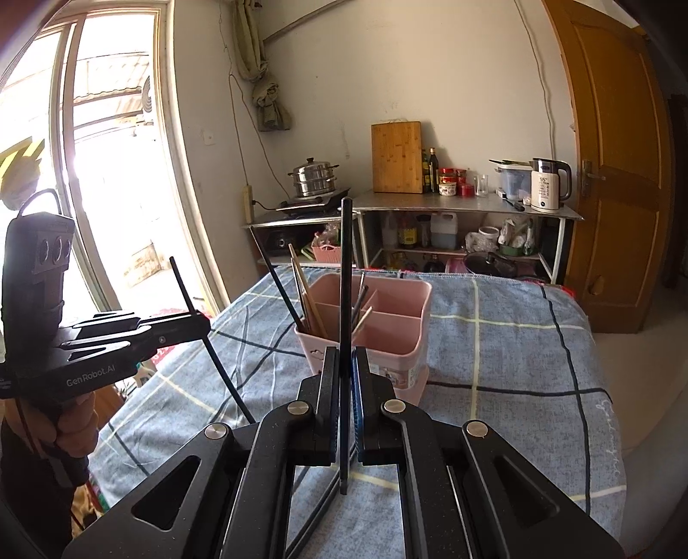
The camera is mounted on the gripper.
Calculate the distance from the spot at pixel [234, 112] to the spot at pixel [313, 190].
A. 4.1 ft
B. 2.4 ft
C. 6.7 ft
B
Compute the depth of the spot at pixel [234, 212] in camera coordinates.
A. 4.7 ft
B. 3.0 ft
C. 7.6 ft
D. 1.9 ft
A
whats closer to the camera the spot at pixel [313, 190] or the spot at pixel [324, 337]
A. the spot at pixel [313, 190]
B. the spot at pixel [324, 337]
B
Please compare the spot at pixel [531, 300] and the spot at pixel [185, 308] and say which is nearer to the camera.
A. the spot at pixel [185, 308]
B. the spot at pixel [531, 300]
B
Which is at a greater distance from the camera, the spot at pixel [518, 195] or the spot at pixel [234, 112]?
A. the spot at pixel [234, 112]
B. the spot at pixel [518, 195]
A
